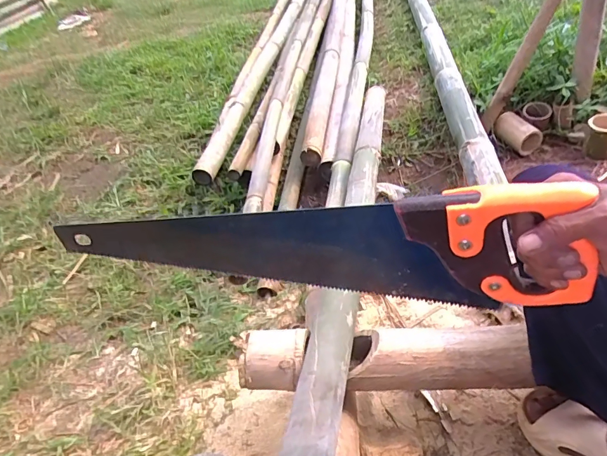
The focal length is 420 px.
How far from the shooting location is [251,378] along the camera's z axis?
0.608 metres

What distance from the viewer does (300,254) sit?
0.392 meters

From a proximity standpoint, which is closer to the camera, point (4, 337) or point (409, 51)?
point (4, 337)

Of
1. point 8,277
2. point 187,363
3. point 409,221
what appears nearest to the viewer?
point 409,221

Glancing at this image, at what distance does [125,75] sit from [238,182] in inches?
49.15

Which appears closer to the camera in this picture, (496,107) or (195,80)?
(496,107)

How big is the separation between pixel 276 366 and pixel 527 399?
39.5cm

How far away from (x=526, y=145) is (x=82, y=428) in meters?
1.199

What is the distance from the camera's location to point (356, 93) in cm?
130.9

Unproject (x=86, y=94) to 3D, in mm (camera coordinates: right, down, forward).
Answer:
(-1002, -617, 2012)

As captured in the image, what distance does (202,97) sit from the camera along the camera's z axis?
1.686m

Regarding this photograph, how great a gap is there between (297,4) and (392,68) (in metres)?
0.652

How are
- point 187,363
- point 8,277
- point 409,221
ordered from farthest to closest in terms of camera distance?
point 8,277 > point 187,363 > point 409,221

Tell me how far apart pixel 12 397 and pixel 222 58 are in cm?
148.2

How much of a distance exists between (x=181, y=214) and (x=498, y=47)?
1.091 m

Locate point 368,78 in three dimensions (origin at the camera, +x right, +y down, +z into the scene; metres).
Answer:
(0.224, -0.514, 1.420)

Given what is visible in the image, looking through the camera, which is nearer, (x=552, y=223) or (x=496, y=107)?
(x=552, y=223)

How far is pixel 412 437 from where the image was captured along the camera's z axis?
0.631m

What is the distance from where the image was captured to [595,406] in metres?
0.486

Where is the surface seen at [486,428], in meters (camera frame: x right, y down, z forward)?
(0.283, 0.310, 0.625)

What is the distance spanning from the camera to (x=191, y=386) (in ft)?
2.568

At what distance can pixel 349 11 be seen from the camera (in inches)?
70.56

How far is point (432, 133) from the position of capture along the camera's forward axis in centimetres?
123.8
